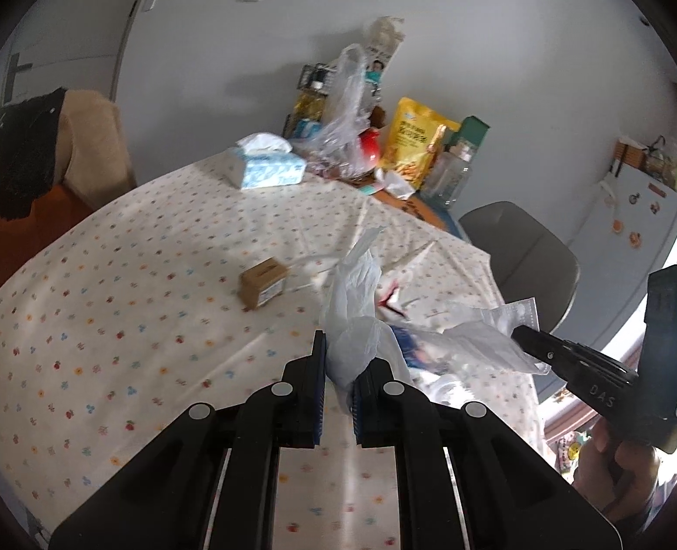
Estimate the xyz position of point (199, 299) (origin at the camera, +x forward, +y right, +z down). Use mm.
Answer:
(232, -134, 24)

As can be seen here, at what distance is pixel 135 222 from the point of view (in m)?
0.272

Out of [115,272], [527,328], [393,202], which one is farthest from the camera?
[393,202]

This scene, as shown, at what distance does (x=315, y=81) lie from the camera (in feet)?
2.134

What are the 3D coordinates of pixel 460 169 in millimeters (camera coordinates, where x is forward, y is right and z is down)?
(746, 392, -336)

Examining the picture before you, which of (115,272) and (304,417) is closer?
(304,417)

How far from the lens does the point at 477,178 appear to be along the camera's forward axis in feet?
3.052

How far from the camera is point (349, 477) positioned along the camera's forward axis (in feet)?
0.508

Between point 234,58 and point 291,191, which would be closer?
point 291,191

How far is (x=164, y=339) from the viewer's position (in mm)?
185

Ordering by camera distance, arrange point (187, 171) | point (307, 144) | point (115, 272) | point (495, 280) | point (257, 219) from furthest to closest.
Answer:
point (495, 280) → point (307, 144) → point (187, 171) → point (257, 219) → point (115, 272)

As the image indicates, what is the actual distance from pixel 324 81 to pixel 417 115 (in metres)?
0.302

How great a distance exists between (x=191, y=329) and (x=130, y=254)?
0.130m

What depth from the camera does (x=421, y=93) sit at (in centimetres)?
79.7

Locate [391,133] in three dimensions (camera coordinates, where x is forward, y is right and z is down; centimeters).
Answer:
(71.8, 16.2, -42.6)

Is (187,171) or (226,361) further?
(187,171)

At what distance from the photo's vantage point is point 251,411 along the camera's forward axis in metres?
0.065

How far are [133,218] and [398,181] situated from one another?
692 mm

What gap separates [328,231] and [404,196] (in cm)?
40.3

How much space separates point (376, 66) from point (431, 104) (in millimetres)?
253

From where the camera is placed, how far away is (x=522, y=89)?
674 millimetres

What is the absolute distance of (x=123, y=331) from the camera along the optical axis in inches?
6.70
